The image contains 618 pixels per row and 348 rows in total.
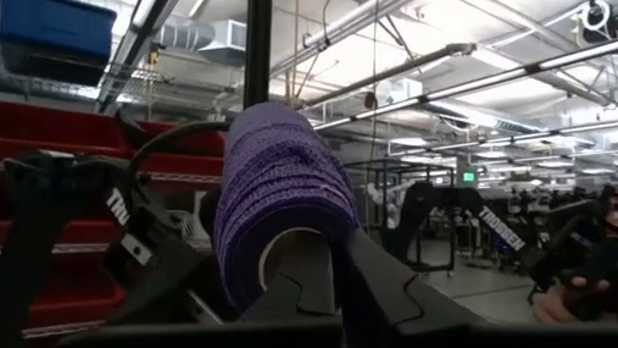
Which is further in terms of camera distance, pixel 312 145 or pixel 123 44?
pixel 123 44

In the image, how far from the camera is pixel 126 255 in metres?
0.281

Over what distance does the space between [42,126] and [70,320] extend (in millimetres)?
848

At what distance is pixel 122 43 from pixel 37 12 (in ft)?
5.940

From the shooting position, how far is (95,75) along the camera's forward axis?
188.8 cm

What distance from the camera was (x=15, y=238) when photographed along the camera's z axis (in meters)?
0.440

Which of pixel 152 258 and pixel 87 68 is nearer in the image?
pixel 152 258

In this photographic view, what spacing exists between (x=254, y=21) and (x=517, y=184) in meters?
5.449

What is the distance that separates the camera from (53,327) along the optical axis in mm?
1542

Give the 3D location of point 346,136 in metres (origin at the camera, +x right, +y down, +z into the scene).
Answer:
(0.522, -0.523, 5.491)

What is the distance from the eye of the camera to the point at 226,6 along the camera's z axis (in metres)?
3.798

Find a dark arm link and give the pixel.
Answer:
(123,213)

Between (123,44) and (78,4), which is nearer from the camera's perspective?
(78,4)

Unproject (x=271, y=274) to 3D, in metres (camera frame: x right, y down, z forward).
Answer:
(-0.009, 0.025, 0.097)

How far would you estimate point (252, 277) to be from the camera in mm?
98

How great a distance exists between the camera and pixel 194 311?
261mm

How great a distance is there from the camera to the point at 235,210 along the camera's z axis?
3.97 inches

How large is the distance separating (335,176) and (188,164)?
6.064 feet
